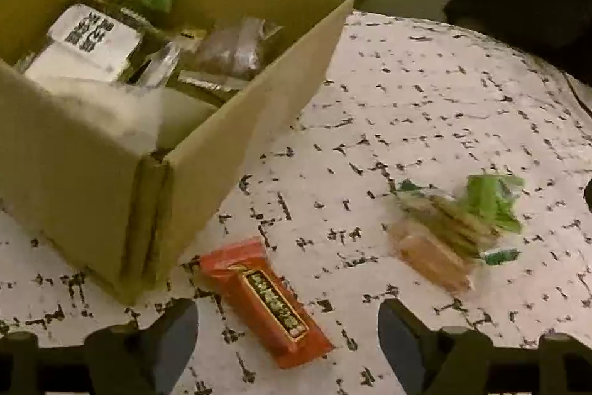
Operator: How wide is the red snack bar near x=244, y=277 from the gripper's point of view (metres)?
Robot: 0.024 m
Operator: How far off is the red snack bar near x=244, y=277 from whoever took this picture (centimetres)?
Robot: 20.1 cm
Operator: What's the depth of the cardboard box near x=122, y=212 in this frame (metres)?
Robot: 0.138 m
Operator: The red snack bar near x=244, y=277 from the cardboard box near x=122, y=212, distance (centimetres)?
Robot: 7.7 cm
